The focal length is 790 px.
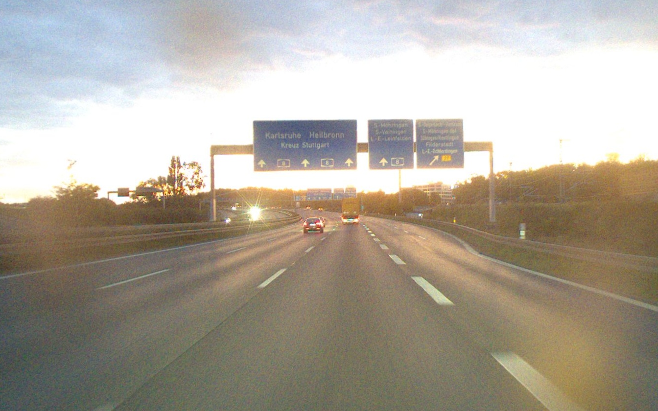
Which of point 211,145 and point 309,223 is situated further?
point 309,223

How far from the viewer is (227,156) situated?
229 feet

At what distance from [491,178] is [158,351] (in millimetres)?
61543

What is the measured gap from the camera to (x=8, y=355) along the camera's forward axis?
30.2ft

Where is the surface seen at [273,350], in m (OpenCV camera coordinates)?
(-0.66, 1.65, 9.46)

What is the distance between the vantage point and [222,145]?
69.2 metres

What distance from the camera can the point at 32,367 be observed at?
8497 millimetres

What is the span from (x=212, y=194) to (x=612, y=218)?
3403cm

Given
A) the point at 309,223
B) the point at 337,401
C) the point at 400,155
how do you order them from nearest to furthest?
the point at 337,401, the point at 400,155, the point at 309,223

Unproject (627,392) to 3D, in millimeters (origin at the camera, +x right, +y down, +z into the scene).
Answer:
(2708, 1613, 7023)

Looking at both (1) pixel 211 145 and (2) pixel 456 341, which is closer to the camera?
(2) pixel 456 341

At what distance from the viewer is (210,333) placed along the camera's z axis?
35.6 ft

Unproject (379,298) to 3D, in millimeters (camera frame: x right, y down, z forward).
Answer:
(978, 1731, 15350)

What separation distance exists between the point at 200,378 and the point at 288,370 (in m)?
0.91

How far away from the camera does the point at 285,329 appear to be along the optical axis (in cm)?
1133

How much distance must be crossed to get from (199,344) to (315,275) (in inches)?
460

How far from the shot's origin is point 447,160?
68.4 m

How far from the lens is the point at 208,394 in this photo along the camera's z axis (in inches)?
278

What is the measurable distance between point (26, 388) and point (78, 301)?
8.01m

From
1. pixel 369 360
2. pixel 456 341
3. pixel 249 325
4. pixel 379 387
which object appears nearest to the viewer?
pixel 379 387

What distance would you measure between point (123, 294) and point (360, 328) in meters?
7.26

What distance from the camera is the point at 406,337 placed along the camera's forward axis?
33.7ft

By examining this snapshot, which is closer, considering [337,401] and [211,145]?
[337,401]
